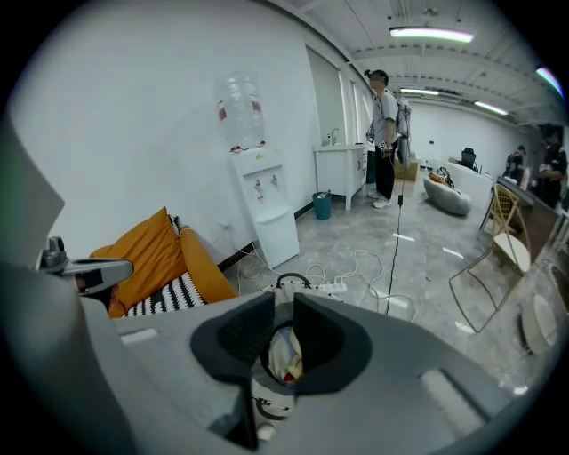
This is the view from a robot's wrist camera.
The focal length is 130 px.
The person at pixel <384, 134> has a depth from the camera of 115.2 centimetres.
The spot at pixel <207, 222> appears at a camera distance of 90.6 centimetres.
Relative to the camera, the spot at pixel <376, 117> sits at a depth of 109.1 centimetres.
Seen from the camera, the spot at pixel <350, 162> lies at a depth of 136.8 centimetres.
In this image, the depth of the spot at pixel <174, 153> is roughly 61.7 centimetres.
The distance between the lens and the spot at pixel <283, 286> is 46.6 centimetres.
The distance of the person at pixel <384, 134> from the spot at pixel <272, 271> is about 189.0 centimetres.
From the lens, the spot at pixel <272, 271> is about 103.9 centimetres away.
